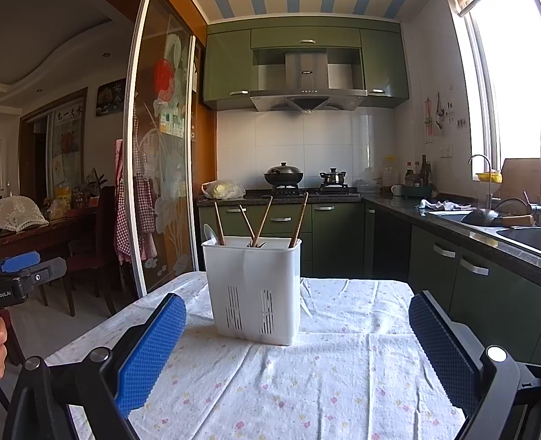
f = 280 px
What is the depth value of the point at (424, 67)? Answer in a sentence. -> The point at (424, 67) has a depth from the camera of 66.3 in.
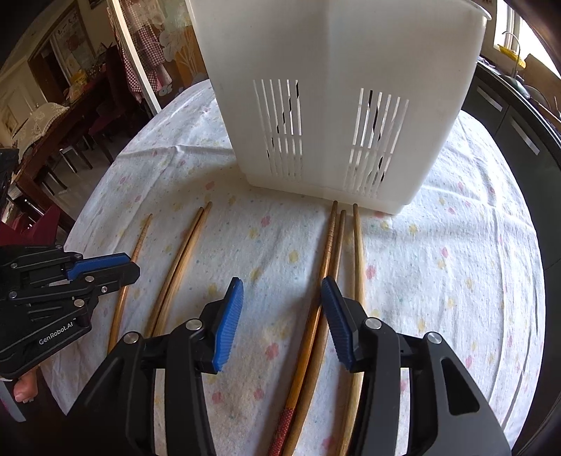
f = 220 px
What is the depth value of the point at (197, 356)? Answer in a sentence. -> The point at (197, 356) has a depth from the camera of 2.5 in.
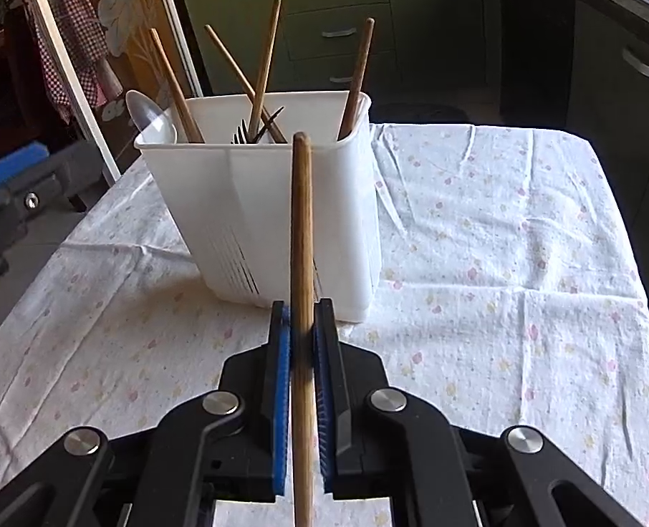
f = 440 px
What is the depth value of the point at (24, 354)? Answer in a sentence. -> The point at (24, 354) has a depth from the camera of 13.7 in.
